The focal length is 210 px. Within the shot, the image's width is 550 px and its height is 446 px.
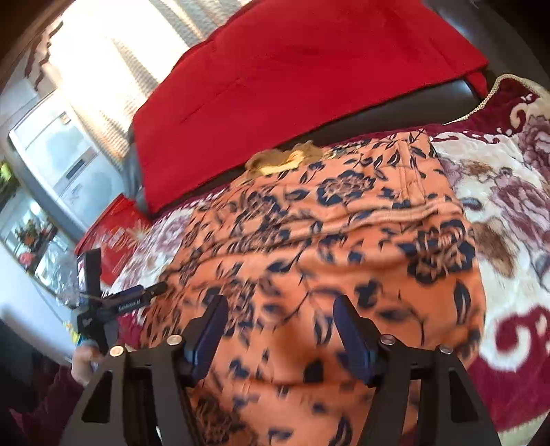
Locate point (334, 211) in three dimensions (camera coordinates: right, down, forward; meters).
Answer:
(0.058, -0.031, 0.214)

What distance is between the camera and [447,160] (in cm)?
20.7

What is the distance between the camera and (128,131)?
81.9cm

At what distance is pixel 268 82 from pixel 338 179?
0.417 metres

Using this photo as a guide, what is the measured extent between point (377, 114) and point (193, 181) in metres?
0.603

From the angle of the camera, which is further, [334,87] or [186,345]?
[334,87]

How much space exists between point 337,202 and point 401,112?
1.114 ft

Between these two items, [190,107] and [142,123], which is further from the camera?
[142,123]

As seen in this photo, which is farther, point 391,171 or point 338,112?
point 338,112

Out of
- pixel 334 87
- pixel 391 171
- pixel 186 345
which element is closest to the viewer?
pixel 186 345

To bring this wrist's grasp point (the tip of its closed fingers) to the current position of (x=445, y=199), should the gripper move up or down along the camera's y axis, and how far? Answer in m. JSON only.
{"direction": "up", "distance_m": 0.075}

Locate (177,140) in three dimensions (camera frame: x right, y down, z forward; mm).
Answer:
(-376, -377, 655)

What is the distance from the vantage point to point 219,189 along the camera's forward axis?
1.889 ft

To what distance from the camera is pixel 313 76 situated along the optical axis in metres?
0.396

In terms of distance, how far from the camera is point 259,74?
45.3 cm

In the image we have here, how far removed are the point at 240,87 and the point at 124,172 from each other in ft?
3.562

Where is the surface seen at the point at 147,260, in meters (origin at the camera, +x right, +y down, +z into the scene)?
(-0.344, 0.051, 0.474)

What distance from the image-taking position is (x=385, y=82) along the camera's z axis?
1.069ft

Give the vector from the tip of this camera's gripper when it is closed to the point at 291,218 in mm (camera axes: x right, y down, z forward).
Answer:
(13, -62, 110)

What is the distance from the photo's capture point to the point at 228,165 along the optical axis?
0.591m

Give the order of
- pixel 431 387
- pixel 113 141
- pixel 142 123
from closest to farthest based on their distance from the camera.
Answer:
pixel 431 387 < pixel 142 123 < pixel 113 141

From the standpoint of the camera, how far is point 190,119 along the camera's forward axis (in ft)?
1.985

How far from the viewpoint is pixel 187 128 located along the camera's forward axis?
24.48 inches

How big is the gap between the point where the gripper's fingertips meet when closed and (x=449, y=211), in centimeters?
16.0

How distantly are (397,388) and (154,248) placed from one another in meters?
0.579

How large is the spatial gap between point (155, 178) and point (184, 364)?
913mm

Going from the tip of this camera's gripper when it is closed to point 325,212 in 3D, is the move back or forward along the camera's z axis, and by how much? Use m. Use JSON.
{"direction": "forward", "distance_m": 0.090}
